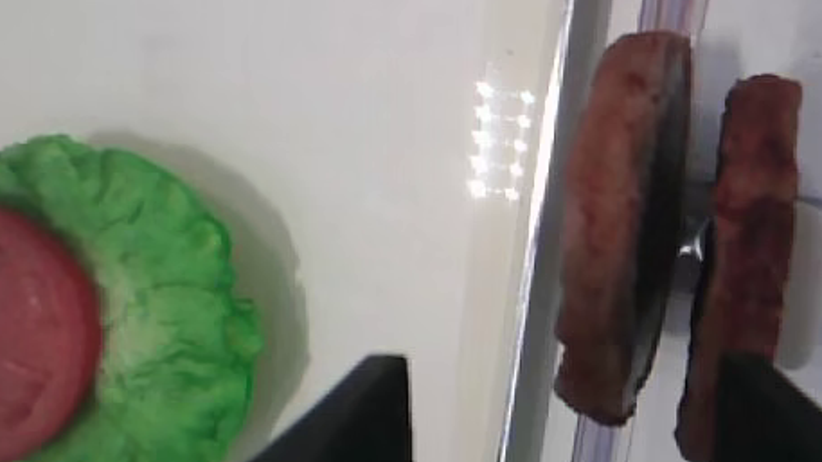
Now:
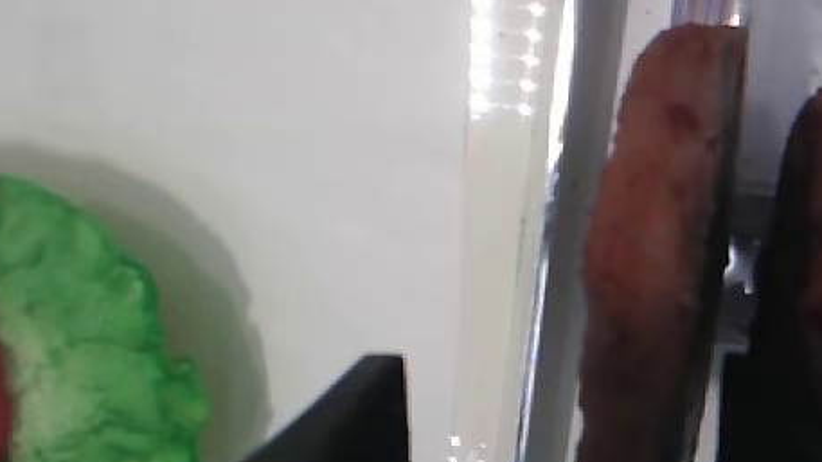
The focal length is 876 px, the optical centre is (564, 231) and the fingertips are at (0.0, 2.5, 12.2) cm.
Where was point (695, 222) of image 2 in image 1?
[641, 149]
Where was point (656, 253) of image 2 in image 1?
[614, 165]
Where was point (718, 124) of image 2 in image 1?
[660, 87]
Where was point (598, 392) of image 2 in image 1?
[572, 263]
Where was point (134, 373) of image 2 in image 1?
[205, 310]
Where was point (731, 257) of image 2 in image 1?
[685, 232]
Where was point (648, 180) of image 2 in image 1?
[609, 120]
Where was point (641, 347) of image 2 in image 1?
[603, 224]
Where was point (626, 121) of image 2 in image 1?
[597, 85]
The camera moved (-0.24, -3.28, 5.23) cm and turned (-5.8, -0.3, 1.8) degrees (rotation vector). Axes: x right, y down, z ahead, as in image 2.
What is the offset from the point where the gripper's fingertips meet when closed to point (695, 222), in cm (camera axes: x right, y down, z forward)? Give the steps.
Same point in image 1: (641, 149)
Lens distortion: small
Corrected for the turn = (641, 149) rotated by (5.8, 0.3, -1.8) degrees = (643, 56)
Shift in y = 56 − 222 = -166 px
Pixels from centre = 56 − 231 = -175 px
Depth = (focal length × move down − pixels from centre × move ahead) ÷ shift = (876 × (-3.28) − (-175) × 5.23) ÷ (-166) = (-2873.28 − (-915.25)) ÷ (-166) = -1958.03 ÷ (-166) = 11.8 cm
Right of the camera = (x − centre x) × depth ÷ focal length = (695 − 564) × 11.8 ÷ 876 = 1.8 cm
Down from the camera = (y − centre y) × depth ÷ focal length = (222 − 231) × 11.8 ÷ 876 = -0.1 cm
From the fingertips = (right, down, depth) − fingertips = (1.8, -0.1, 11.8) − (0.0, 2.5, 12.2) = (1.8, -2.6, -0.4) cm
Would closing now pinch that exact spot? no
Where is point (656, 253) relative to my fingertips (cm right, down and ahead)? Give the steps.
Same point in image 1: (614, 165)
Lens distortion: small
Corrected for the turn = (614, 165) rotated by (5.8, 0.3, -1.8) degrees = (616, 73)
Shift in y = 73 − 253 = -180 px
Pixels from centre = 73 − 231 = -158 px
Depth = (focal length × move down − pixels from centre × move ahead) ÷ shift = (876 × (-3.28) − (-158) × 5.23) ÷ (-180) = (-2873.28 − (-826.34)) ÷ (-180) = -2046.94 ÷ (-180) = 11.4 cm
Right of the camera = (x − centre x) × depth ÷ focal length = (656 − 564) × 11.4 ÷ 876 = 1.2 cm
Down from the camera = (y − centre y) × depth ÷ focal length = (253 − 231) × 11.4 ÷ 876 = 0.3 cm
From the fingertips = (right, down, depth) − fingertips = (1.2, 0.3, 11.4) − (0.0, 2.5, 12.2) = (1.2, -2.2, -0.8) cm
Would closing now pinch that exact spot? no
